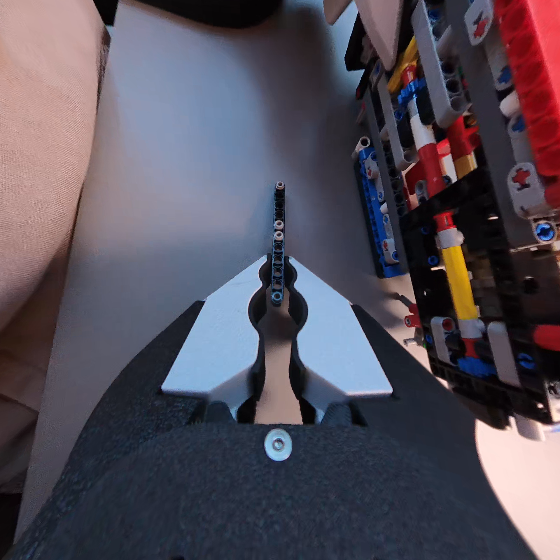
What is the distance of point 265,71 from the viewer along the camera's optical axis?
0.602 feet

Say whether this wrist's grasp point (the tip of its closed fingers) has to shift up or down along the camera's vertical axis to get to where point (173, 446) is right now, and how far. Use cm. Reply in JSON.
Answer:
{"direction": "down", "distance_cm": 4.9}

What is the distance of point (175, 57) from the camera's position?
0.584ft

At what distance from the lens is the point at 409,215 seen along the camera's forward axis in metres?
0.12

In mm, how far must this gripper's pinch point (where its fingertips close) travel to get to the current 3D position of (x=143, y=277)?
90

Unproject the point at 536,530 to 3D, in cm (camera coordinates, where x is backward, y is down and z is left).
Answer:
(-15.3, 16.3, -16.7)

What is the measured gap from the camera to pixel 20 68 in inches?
4.75

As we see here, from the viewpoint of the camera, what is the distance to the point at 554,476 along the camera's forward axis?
15.9cm

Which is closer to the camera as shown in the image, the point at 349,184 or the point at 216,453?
the point at 216,453

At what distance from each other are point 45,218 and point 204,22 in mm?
187

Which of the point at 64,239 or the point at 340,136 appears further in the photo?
the point at 340,136

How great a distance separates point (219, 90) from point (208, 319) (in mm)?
183

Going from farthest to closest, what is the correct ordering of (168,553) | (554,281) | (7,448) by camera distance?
(7,448), (554,281), (168,553)

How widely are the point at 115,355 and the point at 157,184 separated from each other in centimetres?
11.6

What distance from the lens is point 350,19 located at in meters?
0.20

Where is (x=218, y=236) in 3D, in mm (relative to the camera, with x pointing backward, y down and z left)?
(-162, -30, 43)

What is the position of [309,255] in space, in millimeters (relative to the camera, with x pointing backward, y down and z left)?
(-166, -18, -21)

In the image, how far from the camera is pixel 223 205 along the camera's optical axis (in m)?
0.17

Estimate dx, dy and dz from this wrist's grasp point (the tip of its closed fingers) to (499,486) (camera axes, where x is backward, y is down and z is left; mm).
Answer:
(-2, 150, -145)

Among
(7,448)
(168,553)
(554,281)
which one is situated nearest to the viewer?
(168,553)

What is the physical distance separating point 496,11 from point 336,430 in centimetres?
12.2

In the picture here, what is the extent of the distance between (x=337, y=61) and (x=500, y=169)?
18.6 cm

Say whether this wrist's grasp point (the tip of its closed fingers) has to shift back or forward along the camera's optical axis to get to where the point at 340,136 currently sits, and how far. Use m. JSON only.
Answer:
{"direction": "forward", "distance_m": 0.029}

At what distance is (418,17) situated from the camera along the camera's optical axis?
9.7 centimetres

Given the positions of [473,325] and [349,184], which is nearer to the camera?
[473,325]

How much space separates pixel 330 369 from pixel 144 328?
0.423ft

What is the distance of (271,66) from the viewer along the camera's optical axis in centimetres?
18.5
